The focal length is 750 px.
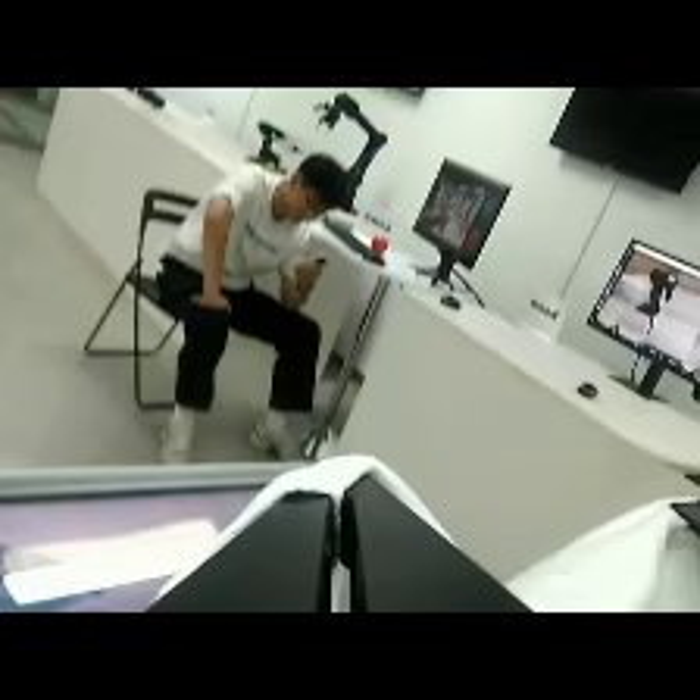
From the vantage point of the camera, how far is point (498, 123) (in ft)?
12.669

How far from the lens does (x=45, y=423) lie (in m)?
2.842

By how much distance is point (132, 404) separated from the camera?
325.5 cm

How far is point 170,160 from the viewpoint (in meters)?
4.034

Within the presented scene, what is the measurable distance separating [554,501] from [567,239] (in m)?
1.663

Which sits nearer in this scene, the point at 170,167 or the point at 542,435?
the point at 542,435

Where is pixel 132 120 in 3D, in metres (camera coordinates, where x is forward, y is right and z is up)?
(4.328, -1.128, 1.409)

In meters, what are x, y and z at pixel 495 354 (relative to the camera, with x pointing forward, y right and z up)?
(2.540, 0.567, 0.030)

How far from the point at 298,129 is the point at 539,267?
1.971 meters

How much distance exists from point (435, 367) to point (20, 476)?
1.793 meters

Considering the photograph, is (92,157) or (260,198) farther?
(92,157)

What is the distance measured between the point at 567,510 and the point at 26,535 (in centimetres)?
173.3

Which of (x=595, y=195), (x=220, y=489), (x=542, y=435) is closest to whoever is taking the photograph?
(x=220, y=489)

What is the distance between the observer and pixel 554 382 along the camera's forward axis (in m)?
2.469

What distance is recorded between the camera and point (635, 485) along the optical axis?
85.74 inches

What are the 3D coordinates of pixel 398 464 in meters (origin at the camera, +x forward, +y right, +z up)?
(2.811, 0.264, -0.377)

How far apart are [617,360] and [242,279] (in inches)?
67.93

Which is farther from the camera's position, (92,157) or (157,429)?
(92,157)

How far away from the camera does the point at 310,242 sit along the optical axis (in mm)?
3176

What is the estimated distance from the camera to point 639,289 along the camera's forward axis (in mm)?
2840

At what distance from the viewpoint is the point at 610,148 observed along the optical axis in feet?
11.235

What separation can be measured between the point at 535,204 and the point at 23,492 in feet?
10.270

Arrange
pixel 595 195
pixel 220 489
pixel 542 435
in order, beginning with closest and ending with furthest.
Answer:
pixel 220 489
pixel 542 435
pixel 595 195
